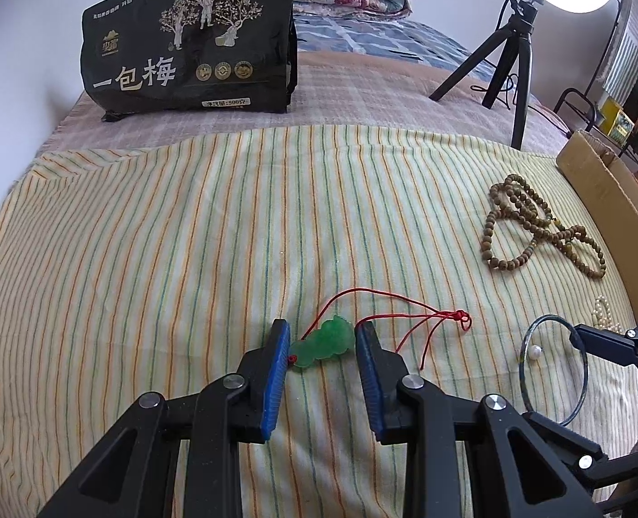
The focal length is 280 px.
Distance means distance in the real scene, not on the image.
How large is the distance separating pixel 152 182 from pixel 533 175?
1.175 ft

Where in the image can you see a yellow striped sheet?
[160, 244]

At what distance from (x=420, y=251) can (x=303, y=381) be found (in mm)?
99

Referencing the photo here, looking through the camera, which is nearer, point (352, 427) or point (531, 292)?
point (352, 427)

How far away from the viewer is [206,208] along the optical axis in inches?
6.23

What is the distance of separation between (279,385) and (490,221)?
0.579ft

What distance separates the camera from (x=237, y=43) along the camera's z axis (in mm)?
176

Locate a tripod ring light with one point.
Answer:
[519, 62]

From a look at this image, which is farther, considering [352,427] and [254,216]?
[254,216]

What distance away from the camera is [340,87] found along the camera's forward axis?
0.277 m

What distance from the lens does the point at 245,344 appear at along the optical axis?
0.120m

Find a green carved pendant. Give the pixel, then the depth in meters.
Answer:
(325,342), 0.115 meters

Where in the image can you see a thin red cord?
[461, 316]

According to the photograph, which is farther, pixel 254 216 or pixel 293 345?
pixel 254 216

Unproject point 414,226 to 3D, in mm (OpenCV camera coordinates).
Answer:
(59, -20, 168)

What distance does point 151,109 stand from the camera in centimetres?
21.9

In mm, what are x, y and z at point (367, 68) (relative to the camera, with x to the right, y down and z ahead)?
(69, -272, 329)

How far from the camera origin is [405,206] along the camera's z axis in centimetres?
17.6

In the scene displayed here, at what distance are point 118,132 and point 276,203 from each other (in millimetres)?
201

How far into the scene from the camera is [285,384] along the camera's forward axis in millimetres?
112

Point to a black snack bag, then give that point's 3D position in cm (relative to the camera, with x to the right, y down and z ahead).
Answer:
(192, 44), at (-11.1, -18.8, 17.2)

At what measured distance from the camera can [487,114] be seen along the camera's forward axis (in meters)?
0.310
